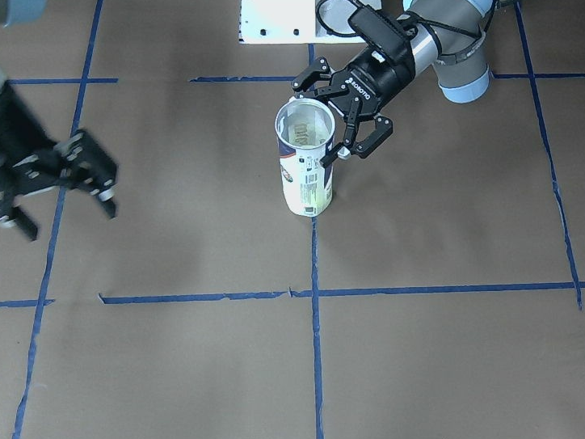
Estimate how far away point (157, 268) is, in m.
0.84
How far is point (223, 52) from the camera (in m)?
1.01
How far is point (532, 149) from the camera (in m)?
0.96
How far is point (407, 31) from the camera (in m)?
0.73
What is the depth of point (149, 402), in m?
0.76
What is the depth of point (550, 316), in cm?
84.1
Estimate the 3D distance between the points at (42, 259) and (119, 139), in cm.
22.6
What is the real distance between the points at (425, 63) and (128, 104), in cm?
52.5
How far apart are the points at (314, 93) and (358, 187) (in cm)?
21.4
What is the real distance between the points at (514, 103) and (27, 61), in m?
0.86
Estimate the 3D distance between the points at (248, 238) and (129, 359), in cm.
24.2
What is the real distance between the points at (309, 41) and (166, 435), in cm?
69.9
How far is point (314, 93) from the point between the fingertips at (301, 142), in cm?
6.8
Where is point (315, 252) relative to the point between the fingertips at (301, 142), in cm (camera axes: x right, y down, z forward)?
1.0, 15.1, 11.7
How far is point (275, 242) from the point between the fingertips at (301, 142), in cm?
19.2
